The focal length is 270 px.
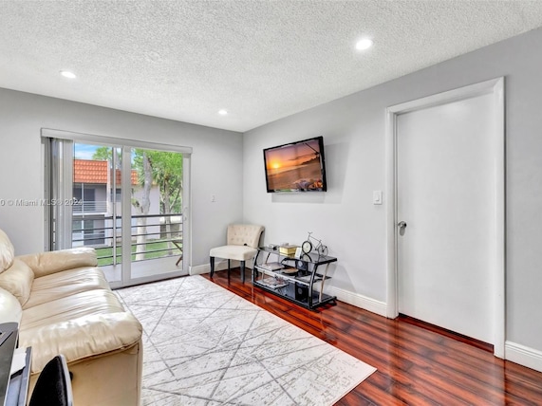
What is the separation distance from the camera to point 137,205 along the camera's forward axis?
12.3 ft

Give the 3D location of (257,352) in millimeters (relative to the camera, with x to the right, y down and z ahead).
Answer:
(-105, 1146, 2077)

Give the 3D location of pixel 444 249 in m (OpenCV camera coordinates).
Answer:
(1.55, 0.42, 2.46)

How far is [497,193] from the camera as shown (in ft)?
6.79

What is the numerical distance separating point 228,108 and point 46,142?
7.03ft

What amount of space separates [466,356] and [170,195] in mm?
3821

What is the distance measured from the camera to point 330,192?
3.28 m

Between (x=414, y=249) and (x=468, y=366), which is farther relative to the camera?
(x=414, y=249)

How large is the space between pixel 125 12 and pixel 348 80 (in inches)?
77.0

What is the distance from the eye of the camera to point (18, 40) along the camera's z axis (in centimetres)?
193

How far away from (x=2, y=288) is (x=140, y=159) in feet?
7.75

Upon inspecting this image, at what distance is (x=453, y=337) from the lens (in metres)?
2.34

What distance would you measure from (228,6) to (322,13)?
584 millimetres

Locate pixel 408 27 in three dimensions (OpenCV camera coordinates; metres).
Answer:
(0.93, -1.19, 1.86)

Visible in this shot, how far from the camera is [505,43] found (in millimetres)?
2036

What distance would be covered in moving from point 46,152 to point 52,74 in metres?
1.01

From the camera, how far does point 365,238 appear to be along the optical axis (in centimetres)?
292

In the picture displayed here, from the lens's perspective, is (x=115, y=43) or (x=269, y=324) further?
(x=269, y=324)

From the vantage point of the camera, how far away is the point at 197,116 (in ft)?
12.4

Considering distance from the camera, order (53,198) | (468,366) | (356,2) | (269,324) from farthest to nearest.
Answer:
(53,198), (269,324), (468,366), (356,2)

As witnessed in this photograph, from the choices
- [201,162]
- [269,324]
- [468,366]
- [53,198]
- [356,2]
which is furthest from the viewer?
[201,162]

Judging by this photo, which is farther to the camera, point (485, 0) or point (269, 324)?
point (269, 324)

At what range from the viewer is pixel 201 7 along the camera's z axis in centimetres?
162
